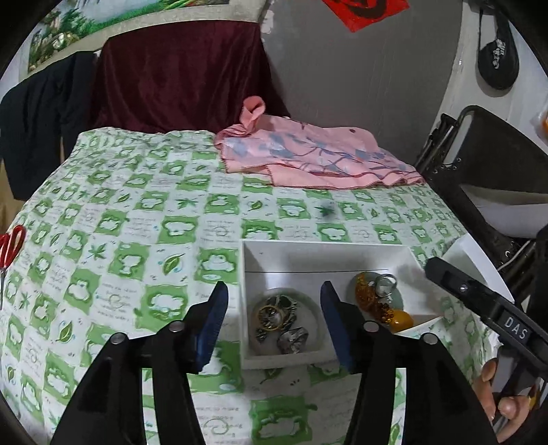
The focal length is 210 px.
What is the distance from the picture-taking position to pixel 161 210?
231 millimetres

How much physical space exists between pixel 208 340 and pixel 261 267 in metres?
0.118

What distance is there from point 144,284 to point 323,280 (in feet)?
0.563

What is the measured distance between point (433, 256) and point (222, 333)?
32.4 cm

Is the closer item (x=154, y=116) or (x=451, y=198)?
(x=154, y=116)

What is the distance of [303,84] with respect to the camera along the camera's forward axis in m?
0.551

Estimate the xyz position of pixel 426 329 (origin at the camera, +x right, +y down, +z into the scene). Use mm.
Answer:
(171, 109, 175)

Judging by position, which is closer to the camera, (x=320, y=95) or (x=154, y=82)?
(x=154, y=82)

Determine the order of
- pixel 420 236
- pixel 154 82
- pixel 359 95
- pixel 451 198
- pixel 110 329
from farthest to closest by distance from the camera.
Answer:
pixel 359 95, pixel 451 198, pixel 154 82, pixel 420 236, pixel 110 329

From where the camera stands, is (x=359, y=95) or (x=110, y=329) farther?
(x=359, y=95)

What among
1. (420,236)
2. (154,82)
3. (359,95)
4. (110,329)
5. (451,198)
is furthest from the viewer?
(359,95)

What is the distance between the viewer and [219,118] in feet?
1.343

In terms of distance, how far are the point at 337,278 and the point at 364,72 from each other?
708mm

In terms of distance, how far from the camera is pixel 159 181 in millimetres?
271

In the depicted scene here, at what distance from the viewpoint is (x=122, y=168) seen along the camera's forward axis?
0.281 m

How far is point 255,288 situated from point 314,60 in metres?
0.684

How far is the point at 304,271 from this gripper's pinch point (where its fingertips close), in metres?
0.080

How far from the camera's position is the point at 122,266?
166 mm

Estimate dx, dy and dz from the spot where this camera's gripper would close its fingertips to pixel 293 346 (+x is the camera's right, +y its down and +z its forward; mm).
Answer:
(15, 55, 20)

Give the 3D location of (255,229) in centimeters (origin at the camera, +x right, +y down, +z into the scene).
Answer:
(-2.2, -0.4, 24.2)

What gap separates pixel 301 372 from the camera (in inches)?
5.41

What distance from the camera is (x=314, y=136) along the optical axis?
0.550m

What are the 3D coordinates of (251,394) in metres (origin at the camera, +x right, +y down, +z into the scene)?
(-0.017, 0.116, 0.119)

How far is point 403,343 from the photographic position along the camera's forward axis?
65 mm

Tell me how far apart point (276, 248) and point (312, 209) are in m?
0.130

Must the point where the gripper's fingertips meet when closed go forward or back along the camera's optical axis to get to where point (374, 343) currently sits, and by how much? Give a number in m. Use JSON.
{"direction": "back", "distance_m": 0.066}

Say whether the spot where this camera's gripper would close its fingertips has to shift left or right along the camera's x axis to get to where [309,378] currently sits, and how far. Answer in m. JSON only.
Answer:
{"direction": "right", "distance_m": 0.027}
